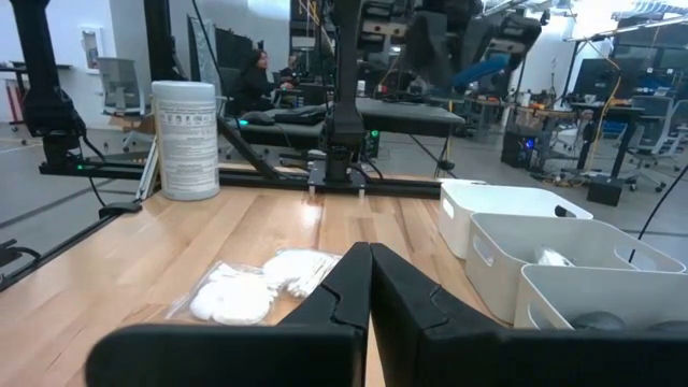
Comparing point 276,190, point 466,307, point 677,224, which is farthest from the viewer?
point 677,224

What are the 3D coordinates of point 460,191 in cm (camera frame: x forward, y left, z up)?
(56.0, -19.6, 0.3)

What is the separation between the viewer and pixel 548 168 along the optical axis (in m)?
3.758

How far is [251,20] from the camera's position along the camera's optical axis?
3935 mm

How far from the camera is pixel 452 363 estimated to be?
4.5 centimetres

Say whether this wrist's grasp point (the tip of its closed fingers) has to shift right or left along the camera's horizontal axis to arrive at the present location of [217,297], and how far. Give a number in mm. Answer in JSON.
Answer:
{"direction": "left", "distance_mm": 135}

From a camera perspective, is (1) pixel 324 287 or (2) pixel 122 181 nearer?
(1) pixel 324 287

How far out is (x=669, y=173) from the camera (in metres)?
3.627

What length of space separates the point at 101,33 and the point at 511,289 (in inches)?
195.49

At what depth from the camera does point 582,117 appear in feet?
12.154

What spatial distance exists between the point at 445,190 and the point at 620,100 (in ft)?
13.811

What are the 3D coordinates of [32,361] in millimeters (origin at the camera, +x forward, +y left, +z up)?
(281, 252, -138)

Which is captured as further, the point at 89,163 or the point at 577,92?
the point at 577,92

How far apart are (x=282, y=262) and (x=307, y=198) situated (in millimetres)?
262

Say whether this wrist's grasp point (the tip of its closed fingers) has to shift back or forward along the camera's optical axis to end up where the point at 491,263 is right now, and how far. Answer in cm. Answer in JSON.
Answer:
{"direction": "forward", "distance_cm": 28.0}

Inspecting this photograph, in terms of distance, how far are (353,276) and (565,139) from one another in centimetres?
502.0

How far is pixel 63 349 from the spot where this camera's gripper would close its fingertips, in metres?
0.330

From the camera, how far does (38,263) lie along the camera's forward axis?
412 mm

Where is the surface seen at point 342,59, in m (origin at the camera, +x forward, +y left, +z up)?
(0.662, -0.005, 0.258)

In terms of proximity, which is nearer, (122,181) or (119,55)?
(122,181)

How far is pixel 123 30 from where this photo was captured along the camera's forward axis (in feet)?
12.978

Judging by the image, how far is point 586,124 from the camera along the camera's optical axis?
3773mm

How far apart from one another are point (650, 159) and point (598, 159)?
1.525 feet

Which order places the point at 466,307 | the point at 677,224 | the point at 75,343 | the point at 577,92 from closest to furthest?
the point at 466,307 < the point at 75,343 < the point at 677,224 < the point at 577,92

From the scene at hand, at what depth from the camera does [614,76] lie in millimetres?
3645

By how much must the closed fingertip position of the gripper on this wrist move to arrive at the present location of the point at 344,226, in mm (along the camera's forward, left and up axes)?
(468, 3, -35)

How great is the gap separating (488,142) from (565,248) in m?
4.760
